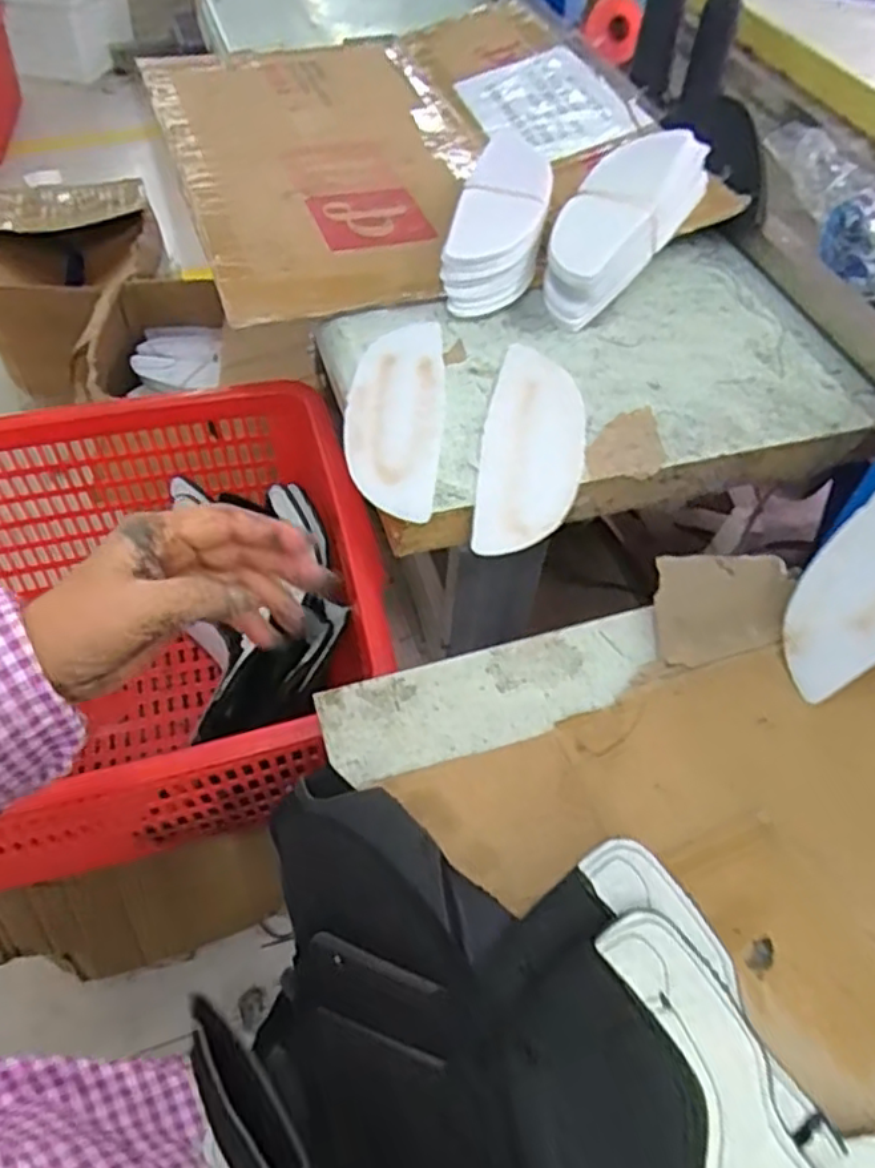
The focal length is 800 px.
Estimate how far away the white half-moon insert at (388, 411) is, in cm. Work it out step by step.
Edge pixels: (420, 321), (395, 518)
Actual size: about 14.7 cm
Apparent size = sqrt((420 - 395)^2 + (518 - 321)^2) = 199 px
Depth = focal length * actual size / apparent size = 800 * 14.7 / 199 = 59.1 cm
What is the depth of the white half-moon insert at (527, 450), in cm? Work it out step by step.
Edge pixels: (527, 345), (504, 555)
Actual size: about 15.3 cm
Apparent size = sqrt((527 - 504)^2 + (555 - 345)^2) = 211 px
Depth = focal length * actual size / apparent size = 800 * 15.3 / 211 = 58.0 cm
